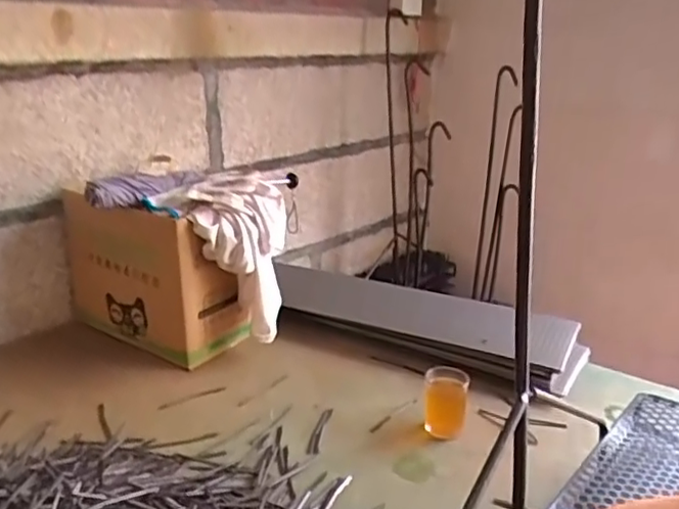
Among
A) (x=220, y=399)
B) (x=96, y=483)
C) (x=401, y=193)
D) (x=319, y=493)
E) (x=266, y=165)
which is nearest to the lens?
(x=96, y=483)

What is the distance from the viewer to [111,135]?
1.153 m

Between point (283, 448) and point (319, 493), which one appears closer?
point (319, 493)

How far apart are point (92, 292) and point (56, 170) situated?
0.216m

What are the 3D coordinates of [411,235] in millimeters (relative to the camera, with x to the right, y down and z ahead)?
(222, -58, 1944)

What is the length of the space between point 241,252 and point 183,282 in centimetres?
9.9

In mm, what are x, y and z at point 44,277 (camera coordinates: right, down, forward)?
(-507, 40, 1083)

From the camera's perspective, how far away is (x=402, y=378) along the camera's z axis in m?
0.980

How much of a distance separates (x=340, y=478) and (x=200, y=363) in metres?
0.360

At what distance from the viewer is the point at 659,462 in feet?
2.025

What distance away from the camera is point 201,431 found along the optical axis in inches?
33.28

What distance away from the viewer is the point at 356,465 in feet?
2.491

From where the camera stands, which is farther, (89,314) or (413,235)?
(413,235)

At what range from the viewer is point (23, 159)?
1.023 m

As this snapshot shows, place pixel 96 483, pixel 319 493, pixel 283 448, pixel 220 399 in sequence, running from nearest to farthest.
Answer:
pixel 96 483, pixel 319 493, pixel 283 448, pixel 220 399

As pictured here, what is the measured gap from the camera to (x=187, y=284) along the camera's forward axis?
0.945 meters

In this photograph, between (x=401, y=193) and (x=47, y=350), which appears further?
(x=401, y=193)

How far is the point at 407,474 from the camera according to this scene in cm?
75.3

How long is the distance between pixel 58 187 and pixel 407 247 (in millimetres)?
1108

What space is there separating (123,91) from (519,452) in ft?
3.188

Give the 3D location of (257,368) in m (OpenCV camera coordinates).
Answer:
(-0.129, 0.179, 0.990)

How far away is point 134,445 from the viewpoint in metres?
0.798

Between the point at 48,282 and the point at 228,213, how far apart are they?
1.299ft
